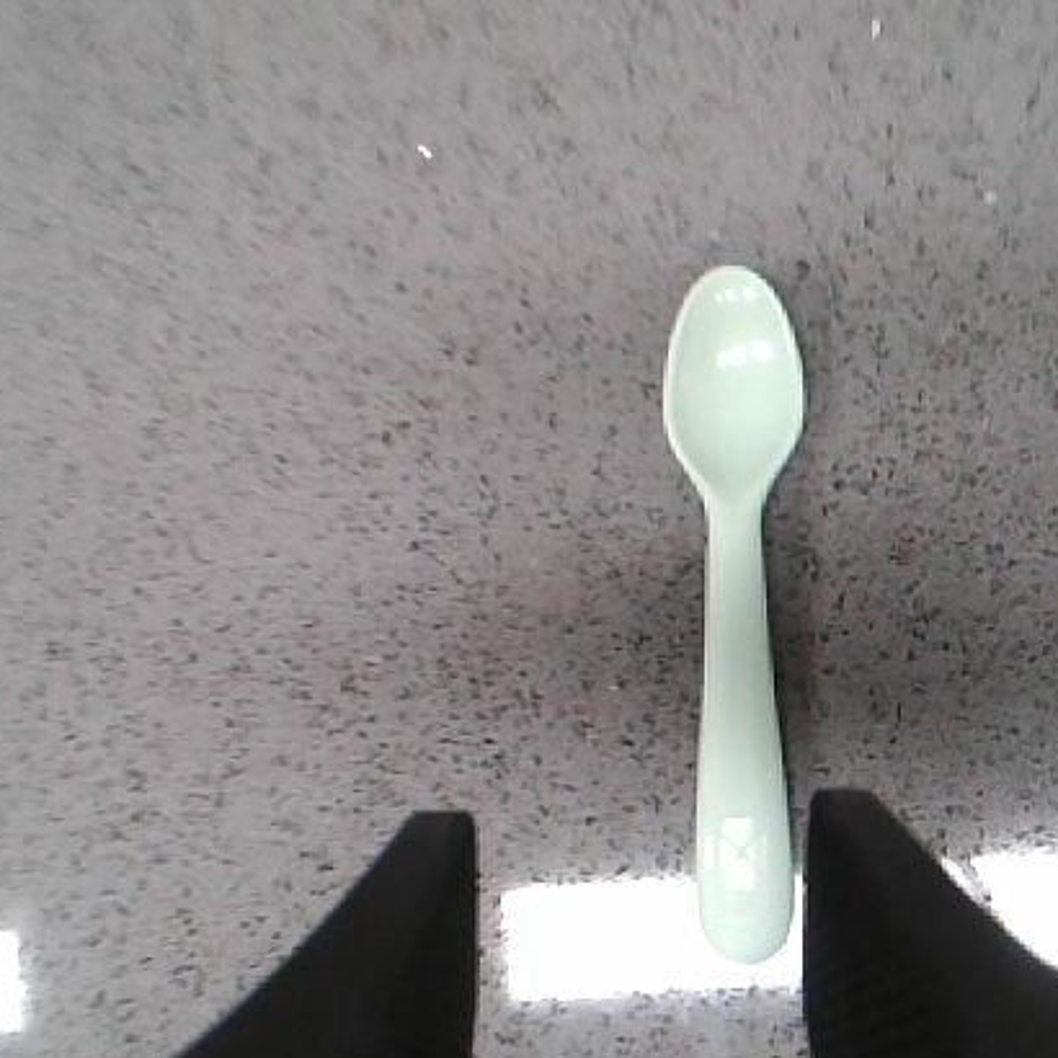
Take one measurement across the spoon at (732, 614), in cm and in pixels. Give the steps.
Physical size: about 15.4 cm
Edges: (732, 267), (732, 956)
Size in pixels = 956 - 267 = 689 px
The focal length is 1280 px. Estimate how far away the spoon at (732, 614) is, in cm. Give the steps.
Depth = focal length * physical size / size in pixels = 1280 * 15.4 / 689 = 28.6 cm
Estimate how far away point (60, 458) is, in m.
0.330
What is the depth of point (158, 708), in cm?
31.8
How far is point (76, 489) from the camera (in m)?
0.328
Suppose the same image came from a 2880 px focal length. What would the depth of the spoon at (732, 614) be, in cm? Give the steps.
Depth = focal length * physical size / size in pixels = 2880 * 15.4 / 689 = 64.4 cm
